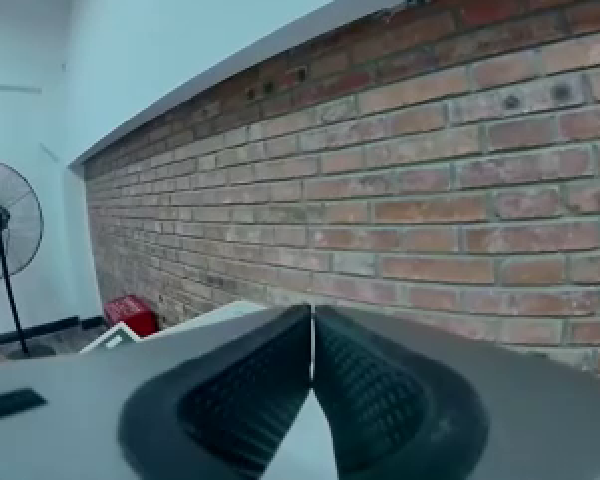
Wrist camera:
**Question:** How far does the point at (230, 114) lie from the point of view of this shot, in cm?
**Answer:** approximately 83.6 centimeters

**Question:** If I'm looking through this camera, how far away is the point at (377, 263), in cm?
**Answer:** approximately 63.5 centimeters

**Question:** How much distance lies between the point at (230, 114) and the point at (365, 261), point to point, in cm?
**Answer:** approximately 57.6 centimeters

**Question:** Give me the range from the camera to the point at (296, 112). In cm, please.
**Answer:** approximately 67.8 centimeters

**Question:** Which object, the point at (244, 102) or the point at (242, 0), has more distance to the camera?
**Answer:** the point at (244, 102)

